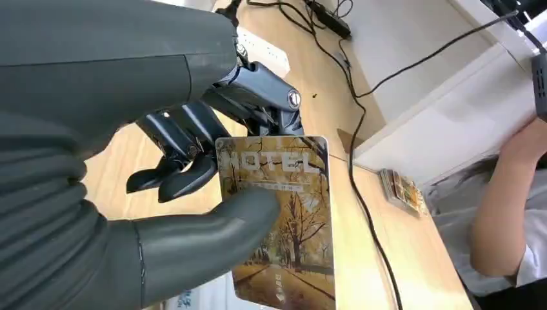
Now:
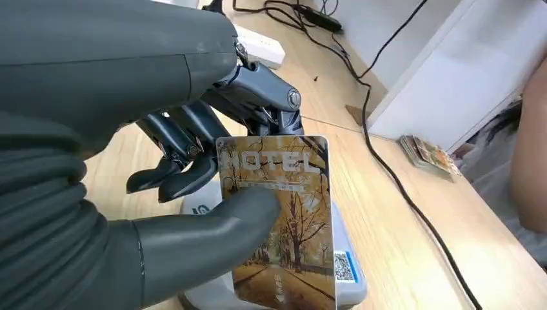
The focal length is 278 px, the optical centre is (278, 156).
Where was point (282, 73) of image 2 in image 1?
hidden
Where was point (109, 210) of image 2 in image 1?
hidden
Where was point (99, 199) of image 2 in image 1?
hidden
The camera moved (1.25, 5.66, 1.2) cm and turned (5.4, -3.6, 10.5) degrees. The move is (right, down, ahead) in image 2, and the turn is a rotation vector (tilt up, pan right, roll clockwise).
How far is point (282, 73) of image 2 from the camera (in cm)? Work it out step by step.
In image 1: hidden, so can't triangulate
Estimated depth ~ 40.9 cm
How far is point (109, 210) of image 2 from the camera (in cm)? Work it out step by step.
In image 1: hidden, so can't triangulate
Estimated depth ~ 17.1 cm
